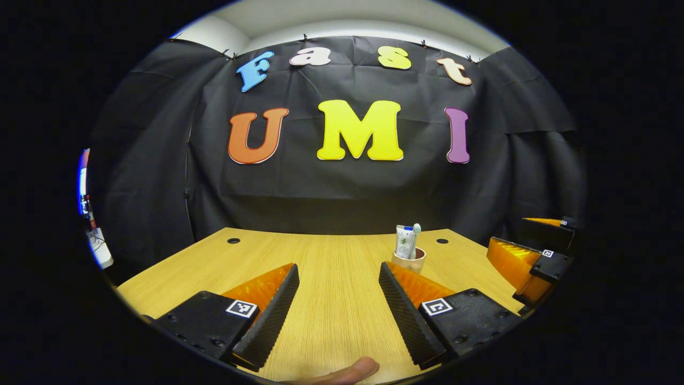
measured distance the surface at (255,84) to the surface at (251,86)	1.9 cm.
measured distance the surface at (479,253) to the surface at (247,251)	69.5 cm.
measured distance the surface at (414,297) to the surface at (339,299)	24.2 cm.
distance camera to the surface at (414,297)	9.1 cm.
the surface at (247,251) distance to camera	42.2 cm.
